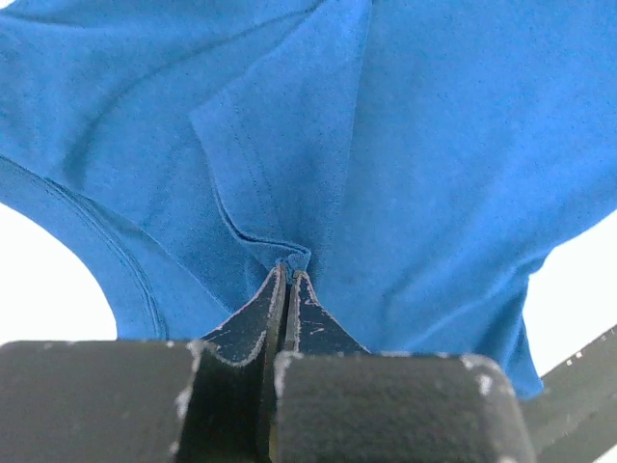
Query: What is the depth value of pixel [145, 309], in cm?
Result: 23.2 cm.
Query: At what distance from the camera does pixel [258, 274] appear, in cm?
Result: 23.3 cm.
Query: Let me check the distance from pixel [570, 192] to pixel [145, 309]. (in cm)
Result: 31.0 cm.
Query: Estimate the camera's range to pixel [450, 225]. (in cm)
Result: 25.7 cm.
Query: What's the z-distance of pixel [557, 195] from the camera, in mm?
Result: 276 mm.
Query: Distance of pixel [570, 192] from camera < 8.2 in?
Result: No.
